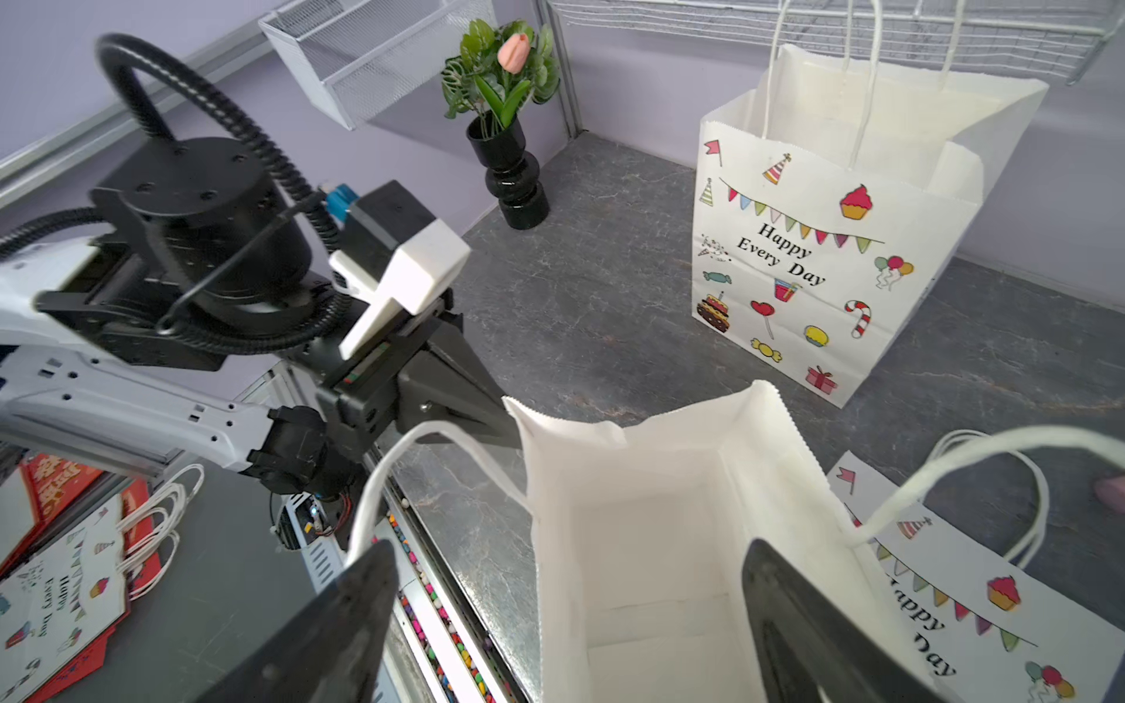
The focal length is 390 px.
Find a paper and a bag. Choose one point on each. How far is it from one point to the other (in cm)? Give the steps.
Paper: at (1005, 640), depth ≈ 32.5 cm
Bag: at (838, 208), depth ≈ 30.4 cm
Offset in the image plane ≈ 36.1 cm
Depth offset = 32.5 - 30.4 = 2.1 cm
Straight-line distance = √(offset in the image plane² + depth offset²) = √(36.1² + 2.1²) = 36.2 cm
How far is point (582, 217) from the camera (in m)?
0.744
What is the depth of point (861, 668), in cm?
6.1
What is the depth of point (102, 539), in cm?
60.5
